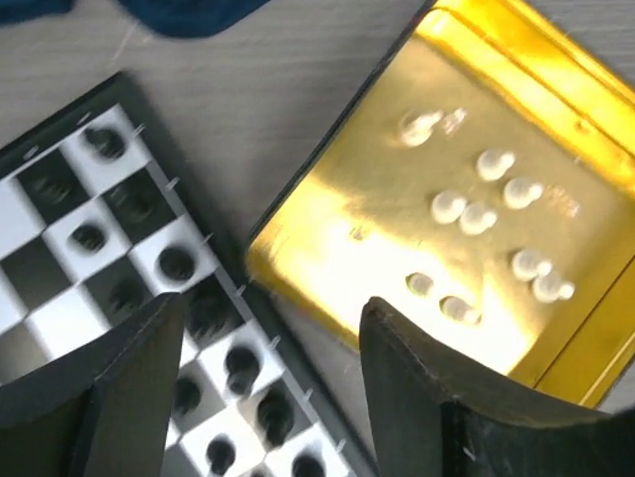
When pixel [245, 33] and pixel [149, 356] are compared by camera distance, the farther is pixel [245, 33].
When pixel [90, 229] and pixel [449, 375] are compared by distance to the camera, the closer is pixel [449, 375].
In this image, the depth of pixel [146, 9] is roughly 26.8 cm.
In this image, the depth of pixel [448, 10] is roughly 28.1 cm.
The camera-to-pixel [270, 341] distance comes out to 27.2 cm.
